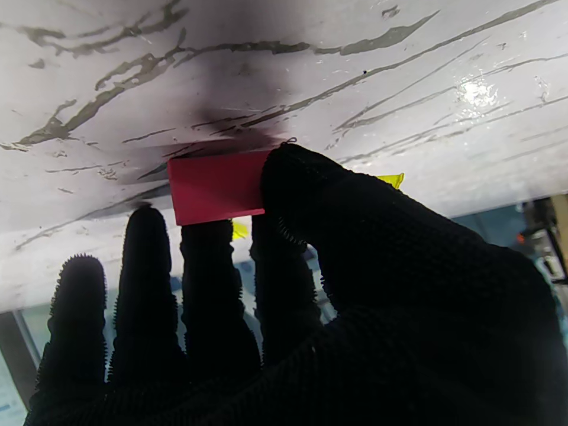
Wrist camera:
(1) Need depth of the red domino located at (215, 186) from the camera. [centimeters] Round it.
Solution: 10cm
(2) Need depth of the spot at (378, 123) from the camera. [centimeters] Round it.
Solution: 12cm
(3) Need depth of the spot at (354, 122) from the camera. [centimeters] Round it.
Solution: 11cm
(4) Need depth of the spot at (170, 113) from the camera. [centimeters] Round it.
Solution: 7cm
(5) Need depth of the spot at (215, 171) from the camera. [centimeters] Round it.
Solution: 10cm
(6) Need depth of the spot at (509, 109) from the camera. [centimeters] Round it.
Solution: 14cm
